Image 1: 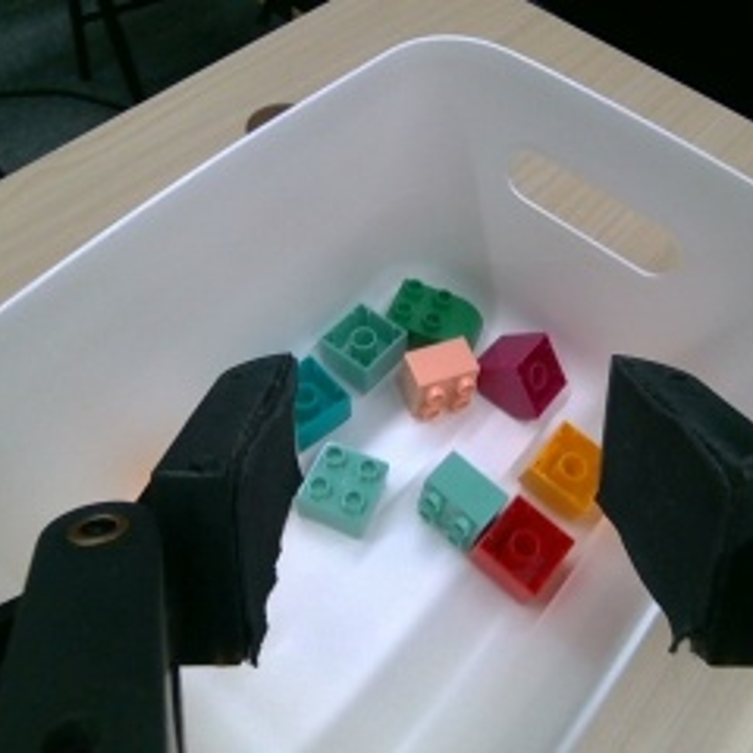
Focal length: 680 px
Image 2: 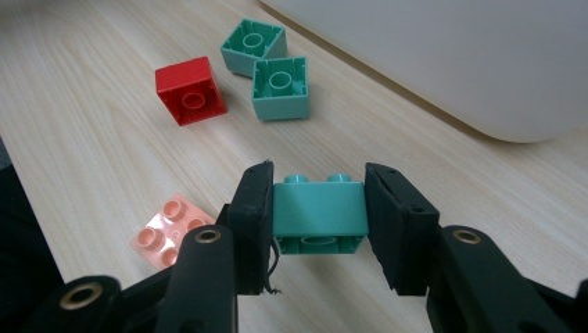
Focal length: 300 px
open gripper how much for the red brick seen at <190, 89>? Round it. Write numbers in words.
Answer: Three centimetres
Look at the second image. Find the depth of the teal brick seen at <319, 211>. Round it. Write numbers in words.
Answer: Ten centimetres
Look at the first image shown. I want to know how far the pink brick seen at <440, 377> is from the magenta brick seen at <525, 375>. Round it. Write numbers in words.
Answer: Four centimetres
